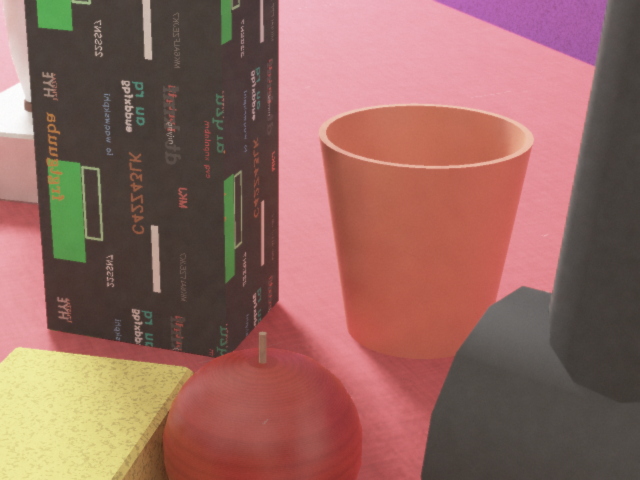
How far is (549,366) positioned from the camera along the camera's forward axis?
0.865 feet

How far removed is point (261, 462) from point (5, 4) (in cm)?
42.3

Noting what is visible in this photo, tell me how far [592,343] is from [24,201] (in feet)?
1.75

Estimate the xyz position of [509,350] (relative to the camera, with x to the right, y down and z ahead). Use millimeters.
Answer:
(38, 22, 269)

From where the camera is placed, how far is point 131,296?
0.58 m

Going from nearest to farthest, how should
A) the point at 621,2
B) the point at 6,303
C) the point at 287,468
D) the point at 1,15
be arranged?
the point at 621,2 < the point at 287,468 < the point at 6,303 < the point at 1,15

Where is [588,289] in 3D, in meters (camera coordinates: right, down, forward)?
(0.051, 0.009, 0.257)

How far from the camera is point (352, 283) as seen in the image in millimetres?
575

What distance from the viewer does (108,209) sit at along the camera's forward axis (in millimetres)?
565

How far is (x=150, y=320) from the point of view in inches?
22.74

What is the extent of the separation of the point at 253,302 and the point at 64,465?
0.613 ft

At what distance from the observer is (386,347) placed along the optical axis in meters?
0.58

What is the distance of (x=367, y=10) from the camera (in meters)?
1.21

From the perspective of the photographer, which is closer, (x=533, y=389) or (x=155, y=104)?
(x=533, y=389)

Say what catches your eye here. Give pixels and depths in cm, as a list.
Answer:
- cup [421,220]: 54.1 cm

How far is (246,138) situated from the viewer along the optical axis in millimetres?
560

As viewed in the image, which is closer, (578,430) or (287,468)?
(578,430)
